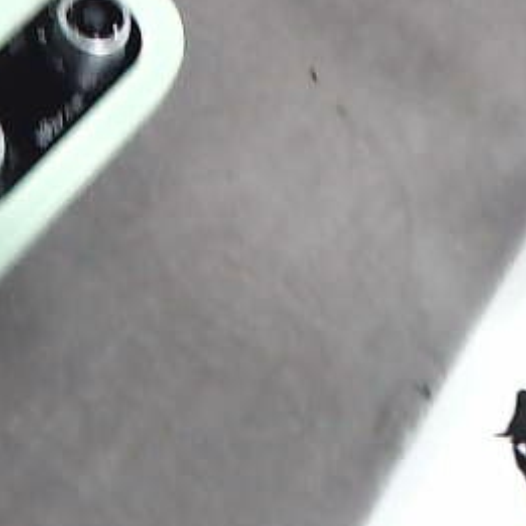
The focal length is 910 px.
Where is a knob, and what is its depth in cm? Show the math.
Position in the image: (91, 31)
Opposite edges: (52, 29), (125, 49)
Size in the image = √((125 − 52)² + (49 − 29)²) = 76 px
True size ≈ 3.3 cm
Distance from the camera = focal length × true size ÷ size in the image = 910 × 3.3 ÷ 76 = 39.5 cm
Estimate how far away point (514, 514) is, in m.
0.451
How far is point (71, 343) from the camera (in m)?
0.427
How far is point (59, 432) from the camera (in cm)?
41.1
